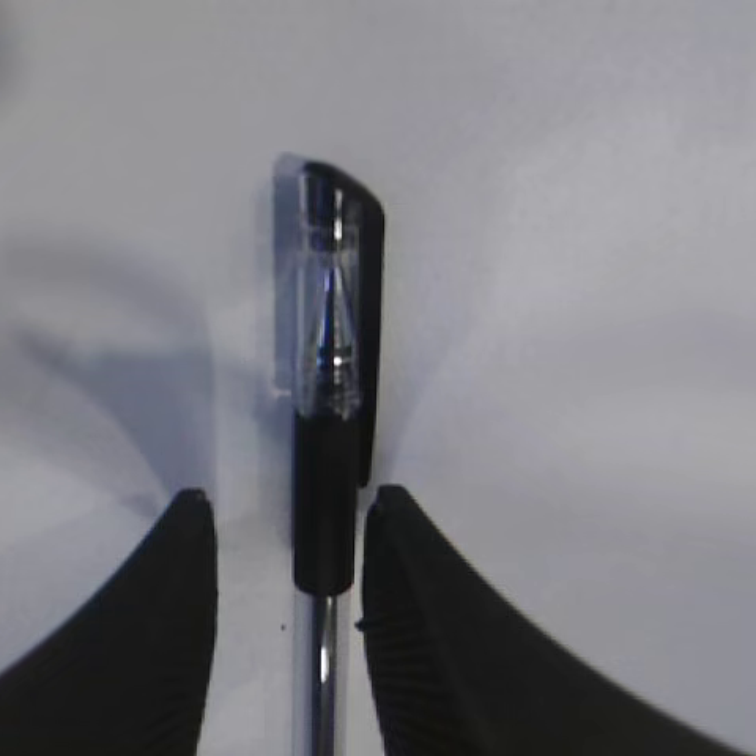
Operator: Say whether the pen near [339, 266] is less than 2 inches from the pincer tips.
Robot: yes
